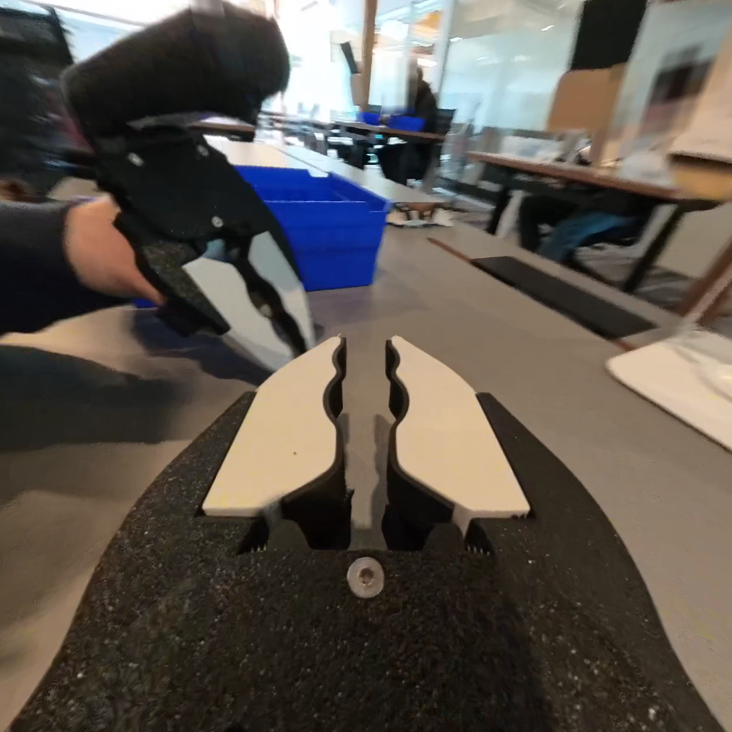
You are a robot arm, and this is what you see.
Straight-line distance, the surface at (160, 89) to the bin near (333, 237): 0.221 metres.
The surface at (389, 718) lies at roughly 0.036 metres from the camera.
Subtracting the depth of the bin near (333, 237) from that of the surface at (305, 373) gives -0.233 metres.
